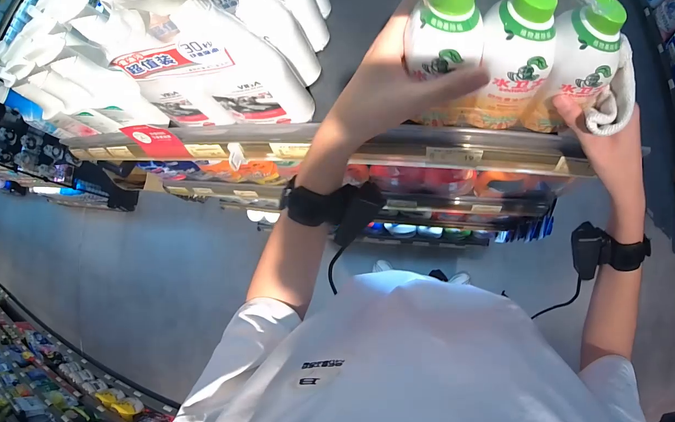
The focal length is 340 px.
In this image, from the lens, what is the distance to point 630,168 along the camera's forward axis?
230 millimetres

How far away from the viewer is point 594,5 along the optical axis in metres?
0.144

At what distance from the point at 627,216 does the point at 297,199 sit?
1.102 ft

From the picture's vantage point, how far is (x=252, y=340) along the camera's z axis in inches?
11.97

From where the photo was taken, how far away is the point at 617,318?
28.8cm

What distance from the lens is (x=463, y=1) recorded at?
178 millimetres

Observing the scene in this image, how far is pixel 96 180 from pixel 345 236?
6.263ft

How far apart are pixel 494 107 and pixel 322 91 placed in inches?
8.22

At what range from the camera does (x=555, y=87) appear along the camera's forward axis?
0.755 ft

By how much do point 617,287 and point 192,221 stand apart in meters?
1.959

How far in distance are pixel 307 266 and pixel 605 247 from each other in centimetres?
33.6

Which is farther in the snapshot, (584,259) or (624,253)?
(584,259)

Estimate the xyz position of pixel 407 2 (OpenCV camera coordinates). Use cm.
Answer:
(5.3, -17.4, 23.8)

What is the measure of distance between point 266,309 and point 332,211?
13.0 centimetres

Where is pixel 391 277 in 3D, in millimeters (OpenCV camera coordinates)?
(85, 107, 529)

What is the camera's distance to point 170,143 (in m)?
0.442

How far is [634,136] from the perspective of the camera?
21.9 cm

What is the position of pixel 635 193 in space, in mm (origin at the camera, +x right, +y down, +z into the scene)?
(293, -14, 237)

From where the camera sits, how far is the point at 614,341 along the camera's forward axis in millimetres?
290
